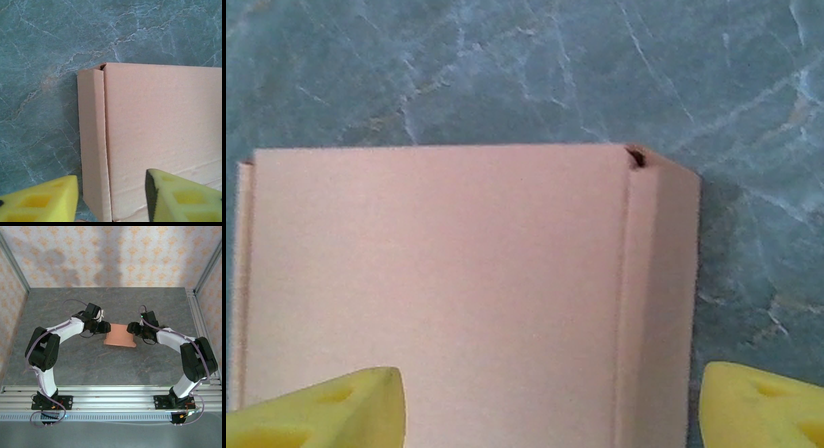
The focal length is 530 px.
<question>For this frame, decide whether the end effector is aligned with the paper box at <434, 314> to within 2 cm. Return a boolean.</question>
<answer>false</answer>
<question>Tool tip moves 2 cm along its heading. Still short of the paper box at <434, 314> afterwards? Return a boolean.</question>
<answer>true</answer>
